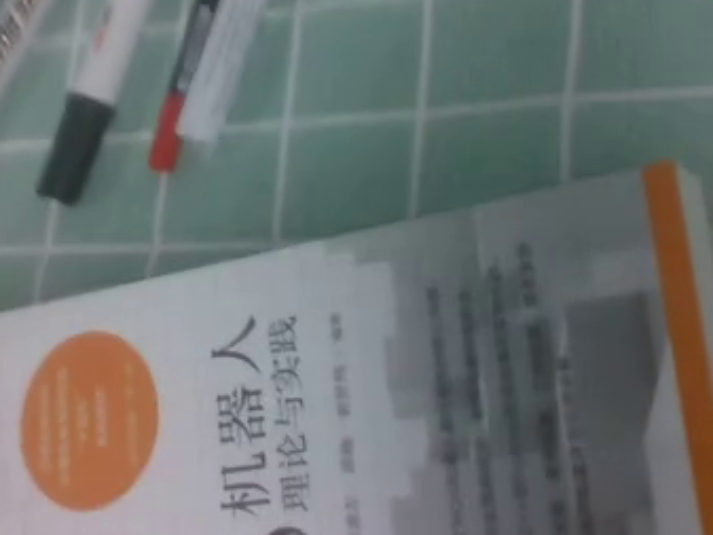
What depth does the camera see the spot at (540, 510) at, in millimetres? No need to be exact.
306 millimetres
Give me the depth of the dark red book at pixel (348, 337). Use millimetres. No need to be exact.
No dark red book in view, so I can't say.
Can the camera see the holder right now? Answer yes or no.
no
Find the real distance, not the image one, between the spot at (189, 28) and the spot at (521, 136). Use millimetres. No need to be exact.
128 millimetres
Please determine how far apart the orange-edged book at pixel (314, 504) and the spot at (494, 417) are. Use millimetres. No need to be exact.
55 millimetres
